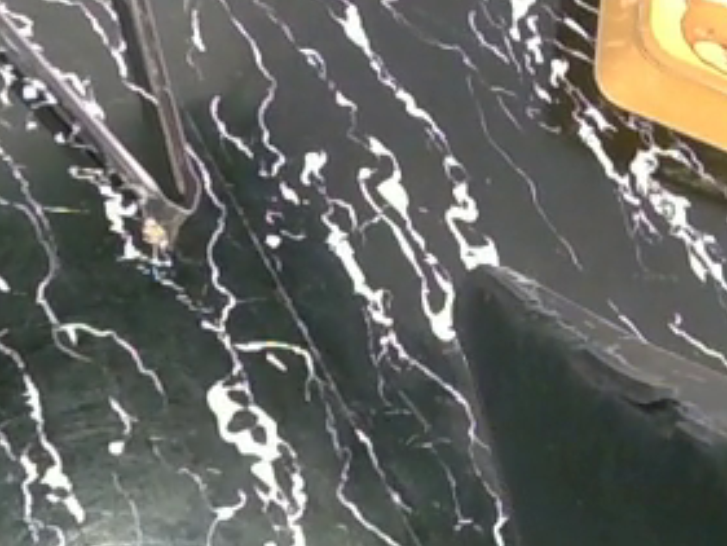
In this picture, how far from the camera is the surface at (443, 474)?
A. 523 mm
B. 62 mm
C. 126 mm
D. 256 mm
A
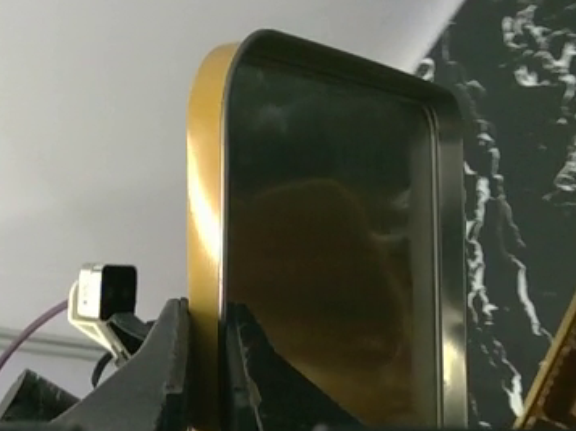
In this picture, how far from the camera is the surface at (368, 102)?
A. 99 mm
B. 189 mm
B
